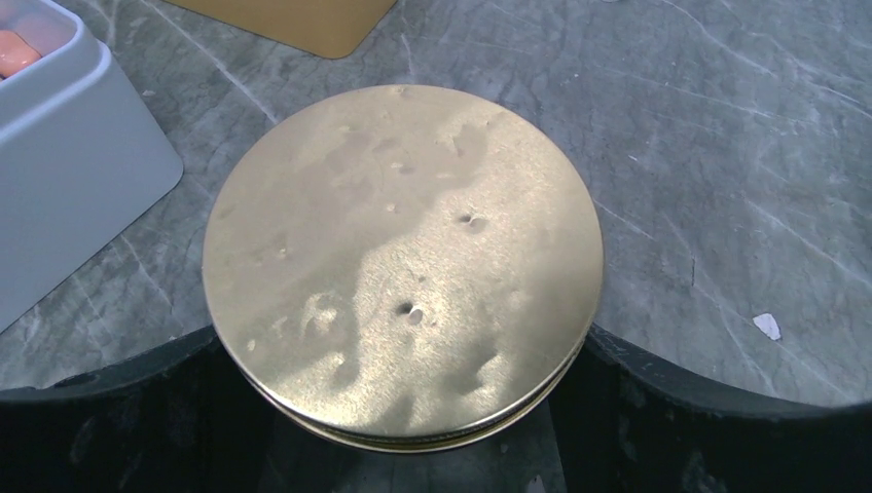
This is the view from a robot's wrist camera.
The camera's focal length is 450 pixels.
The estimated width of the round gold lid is eight centimetres.
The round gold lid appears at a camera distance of nine centimetres.
